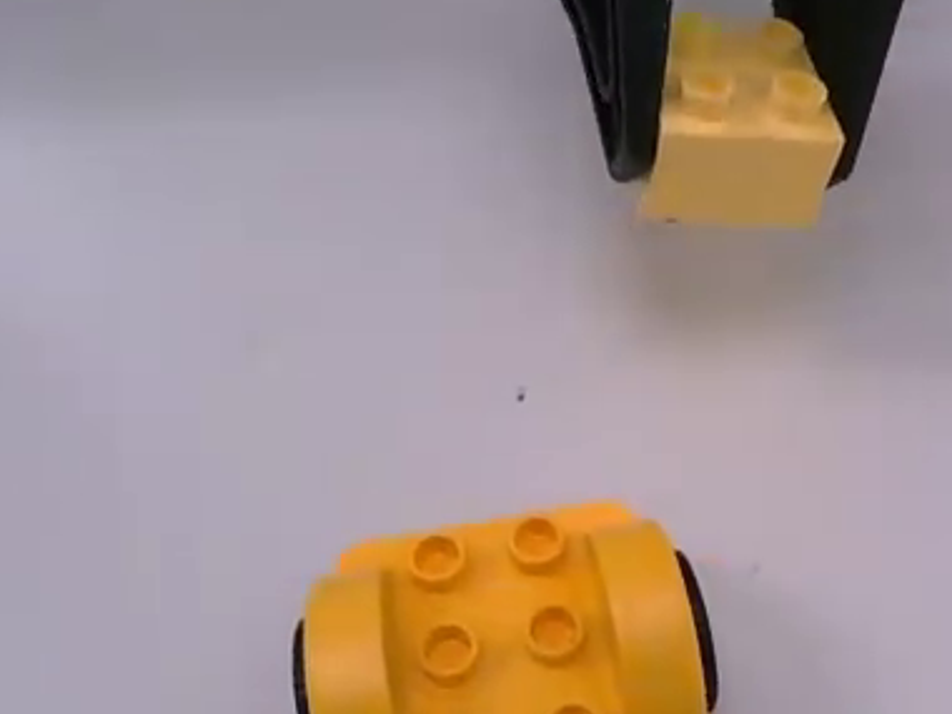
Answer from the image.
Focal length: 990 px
The estimated width of the paler yellow block seen at column 752, row 141 is 0.031 m.
